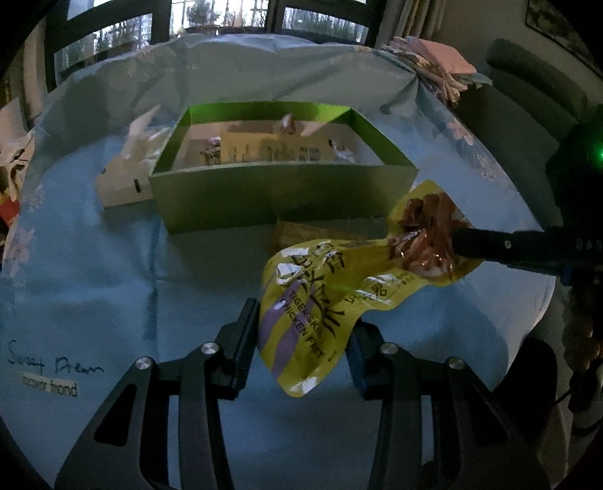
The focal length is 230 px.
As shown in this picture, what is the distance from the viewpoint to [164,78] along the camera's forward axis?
343 millimetres

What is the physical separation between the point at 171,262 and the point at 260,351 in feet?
0.443

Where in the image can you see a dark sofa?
[528,113]

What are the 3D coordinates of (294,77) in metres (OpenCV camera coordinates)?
(-0.017, -0.417, 0.458)

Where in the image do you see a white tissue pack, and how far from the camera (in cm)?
(124,177), 19.5 cm

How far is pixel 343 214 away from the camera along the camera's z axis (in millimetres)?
240

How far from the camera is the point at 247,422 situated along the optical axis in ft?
0.370

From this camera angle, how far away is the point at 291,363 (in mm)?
86

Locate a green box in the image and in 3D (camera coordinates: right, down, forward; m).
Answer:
[283,196], at (-0.016, -0.045, 0.203)

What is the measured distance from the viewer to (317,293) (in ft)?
0.317

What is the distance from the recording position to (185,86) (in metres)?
0.375

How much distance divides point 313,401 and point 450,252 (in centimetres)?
12.7

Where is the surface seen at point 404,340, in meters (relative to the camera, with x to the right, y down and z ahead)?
(0.082, 0.075, 0.162)

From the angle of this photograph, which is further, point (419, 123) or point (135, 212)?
point (419, 123)

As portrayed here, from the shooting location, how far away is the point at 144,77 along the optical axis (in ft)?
1.051

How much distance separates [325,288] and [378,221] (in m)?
0.176

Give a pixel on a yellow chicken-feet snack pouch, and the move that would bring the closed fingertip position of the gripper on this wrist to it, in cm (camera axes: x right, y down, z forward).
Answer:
(324, 298), offset (1.0, -1.3, -3.4)

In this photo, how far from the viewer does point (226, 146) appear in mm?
209

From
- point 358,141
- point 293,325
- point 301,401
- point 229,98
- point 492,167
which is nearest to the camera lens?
point 293,325

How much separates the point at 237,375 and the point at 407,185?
0.235 metres

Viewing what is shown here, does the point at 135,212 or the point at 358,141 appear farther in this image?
the point at 358,141
